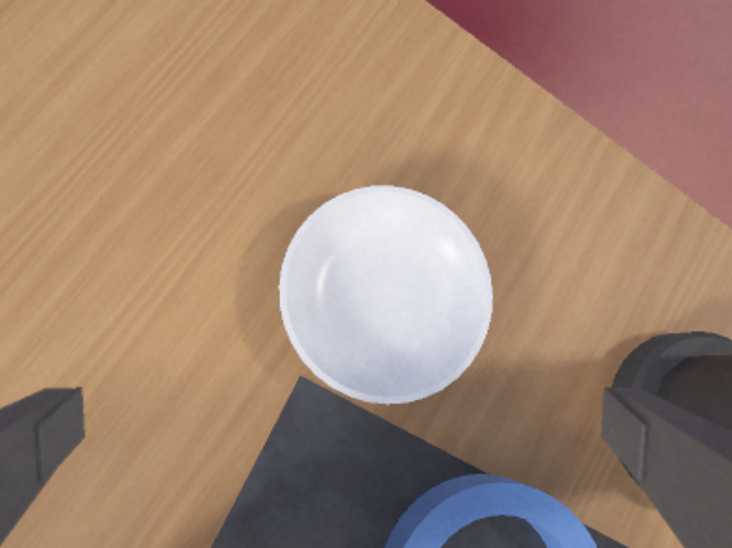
Seen from the camera, the spot at (169, 211) lies at a depth of 30.3 centimeters.
The spot at (373, 215) has a depth from the camera of 31.3 centimeters.
From the lens, the bowl at (386, 295) is about 31.4 centimeters away.
